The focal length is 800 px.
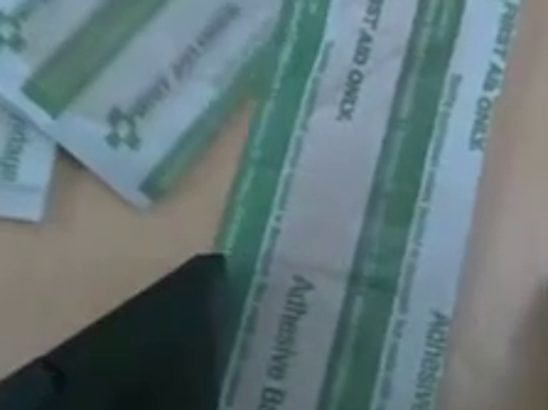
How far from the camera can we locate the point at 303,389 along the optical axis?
0.110 m

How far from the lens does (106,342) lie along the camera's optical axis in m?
0.081

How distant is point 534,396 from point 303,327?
3.3 cm

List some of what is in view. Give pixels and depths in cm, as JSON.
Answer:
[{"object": "strip", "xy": [362, 222], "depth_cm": 11.3}]

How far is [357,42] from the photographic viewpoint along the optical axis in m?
0.118

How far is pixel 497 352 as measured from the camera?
0.359 feet

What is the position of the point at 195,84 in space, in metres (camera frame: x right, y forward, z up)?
(-0.011, 0.118, 0.018)

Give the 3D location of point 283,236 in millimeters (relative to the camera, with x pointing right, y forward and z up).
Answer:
(2, 114, -4)

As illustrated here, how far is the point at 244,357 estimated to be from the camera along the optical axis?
0.364 ft

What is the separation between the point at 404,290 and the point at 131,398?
50 millimetres

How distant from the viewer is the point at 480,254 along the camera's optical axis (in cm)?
11.2

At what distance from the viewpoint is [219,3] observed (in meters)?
0.120

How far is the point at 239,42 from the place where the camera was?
0.390ft

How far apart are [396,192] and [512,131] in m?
0.020

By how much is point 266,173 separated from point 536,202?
0.129 ft
